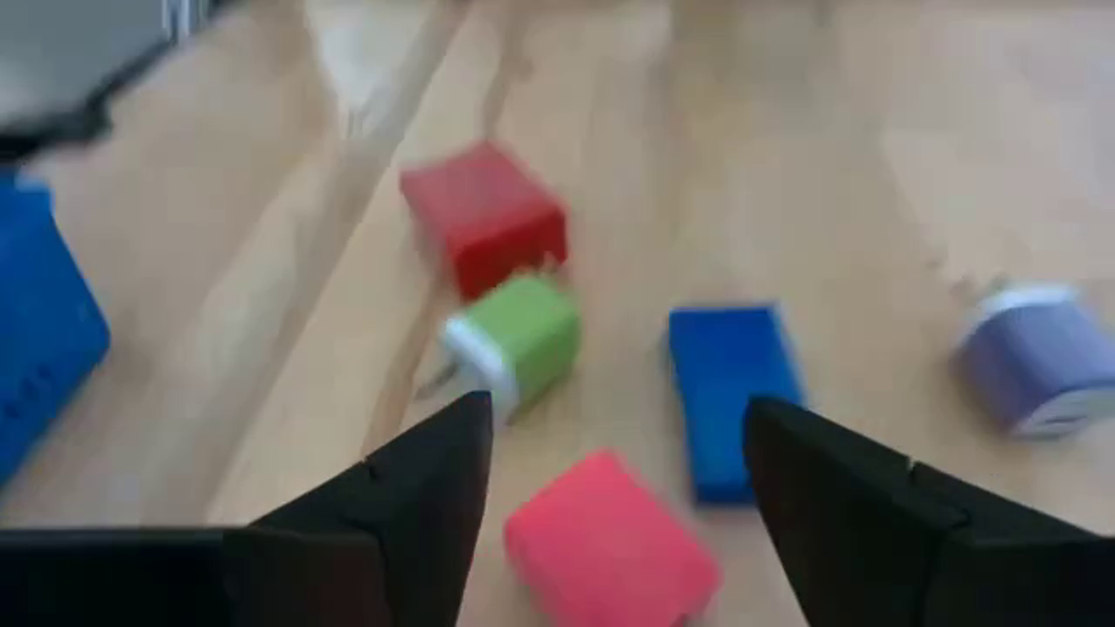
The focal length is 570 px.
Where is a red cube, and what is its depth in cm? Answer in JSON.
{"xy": [483, 216], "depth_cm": 20.2}
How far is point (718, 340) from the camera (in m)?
0.17
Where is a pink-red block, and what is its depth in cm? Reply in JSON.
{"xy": [610, 549], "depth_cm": 12.1}
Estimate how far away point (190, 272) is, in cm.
22.9
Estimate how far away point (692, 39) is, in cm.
35.3
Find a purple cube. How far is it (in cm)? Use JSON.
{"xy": [1040, 356], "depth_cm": 15.4}
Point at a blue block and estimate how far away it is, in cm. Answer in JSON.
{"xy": [732, 399], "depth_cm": 16.1}
